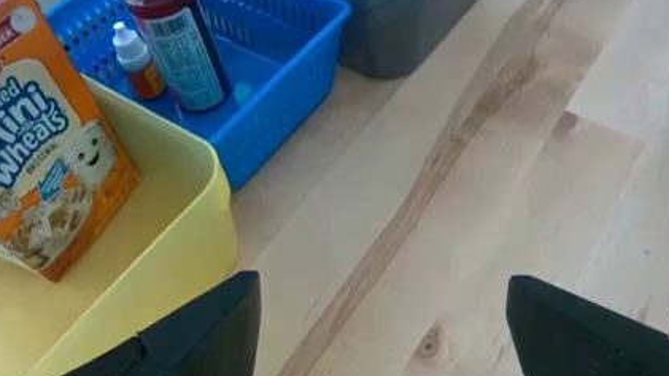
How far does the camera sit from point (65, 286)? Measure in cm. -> 25.3 centimeters
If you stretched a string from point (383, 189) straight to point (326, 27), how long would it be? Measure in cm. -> 8.6 centimeters
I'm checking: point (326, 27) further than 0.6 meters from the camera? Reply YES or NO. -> NO
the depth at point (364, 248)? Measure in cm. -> 24.9 centimeters
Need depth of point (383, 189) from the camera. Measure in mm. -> 267 millimeters
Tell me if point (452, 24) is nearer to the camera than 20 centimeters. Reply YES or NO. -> NO
